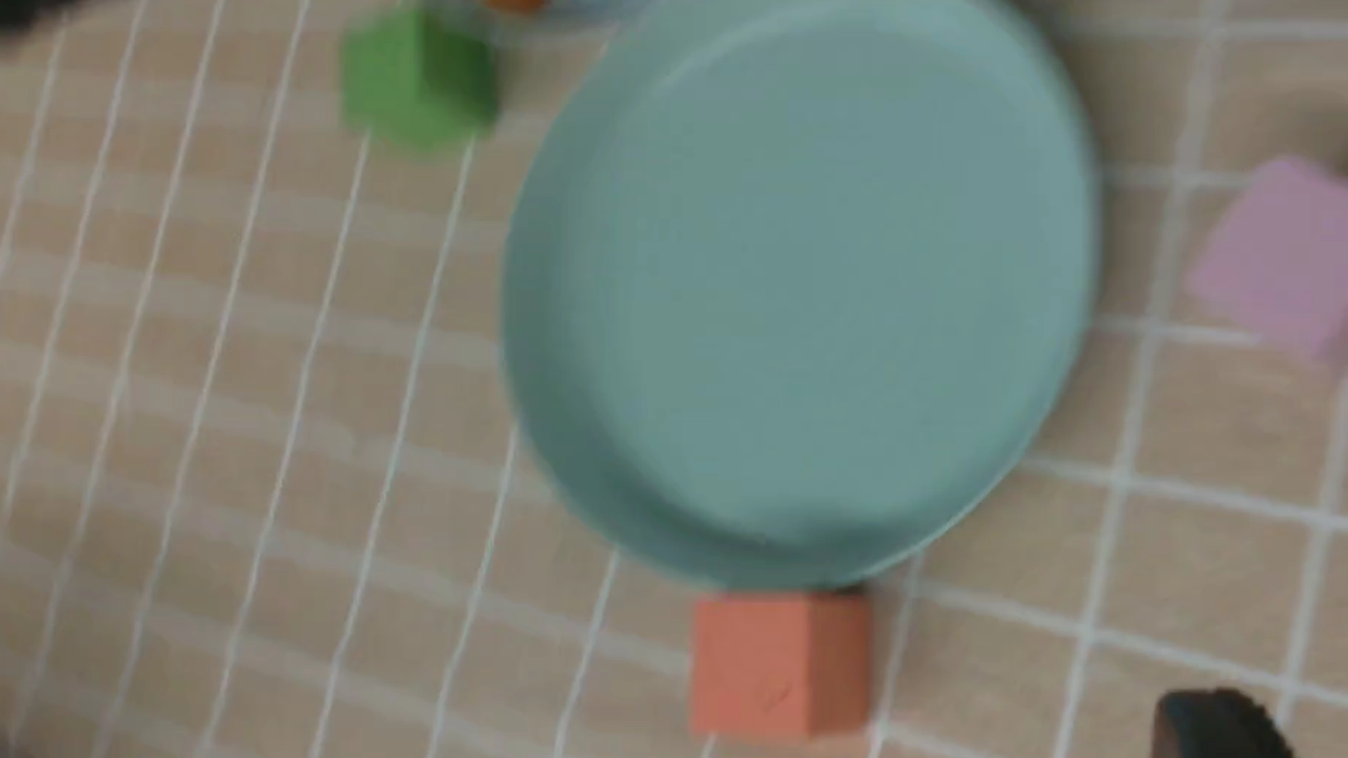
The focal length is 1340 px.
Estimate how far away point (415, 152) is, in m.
0.465
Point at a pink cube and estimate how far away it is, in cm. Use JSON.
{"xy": [1305, 270], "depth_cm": 29.1}
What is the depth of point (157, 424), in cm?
50.3
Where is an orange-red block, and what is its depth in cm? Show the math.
Pixel: (785, 646)
Edge pixels: (694, 666), (871, 666)
Size in the image = 871 - 694 = 177 px
Real size ≈ 4.7 cm
Depth = focal length * real size / size in the image = 1340 * 4.7 / 177 = 35.6 cm
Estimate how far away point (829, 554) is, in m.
0.365
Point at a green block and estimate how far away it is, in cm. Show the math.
Pixel: (415, 67)
Edge pixels: (343, 78), (496, 78)
Size in the image = 496 - 343 = 153 px
Real size ≈ 4.8 cm
Depth = focal length * real size / size in the image = 1340 * 4.8 / 153 = 42.0 cm
